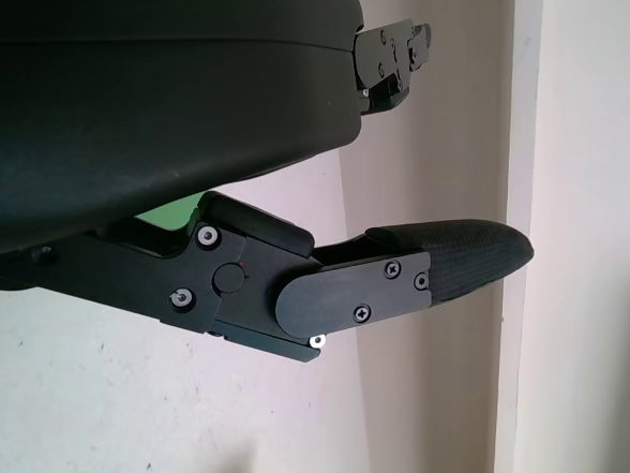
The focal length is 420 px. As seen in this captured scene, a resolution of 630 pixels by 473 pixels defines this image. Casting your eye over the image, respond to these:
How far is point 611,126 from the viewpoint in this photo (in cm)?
40.6

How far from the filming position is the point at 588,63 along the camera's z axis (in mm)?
389

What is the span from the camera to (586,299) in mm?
479

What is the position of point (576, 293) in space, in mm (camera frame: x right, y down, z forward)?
(304, 66, 478)

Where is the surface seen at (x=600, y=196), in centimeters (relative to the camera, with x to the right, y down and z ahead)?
(30.2, -4.2, 43.3)

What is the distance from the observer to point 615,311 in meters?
0.474

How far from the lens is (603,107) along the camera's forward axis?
1.317 feet

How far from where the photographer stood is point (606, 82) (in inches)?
15.44

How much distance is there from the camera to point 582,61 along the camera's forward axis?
0.389 metres

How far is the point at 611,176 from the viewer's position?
42.2cm

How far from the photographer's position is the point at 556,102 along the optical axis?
40.6 centimetres

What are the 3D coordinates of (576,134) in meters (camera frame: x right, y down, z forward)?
(0.266, -0.103, 0.416)
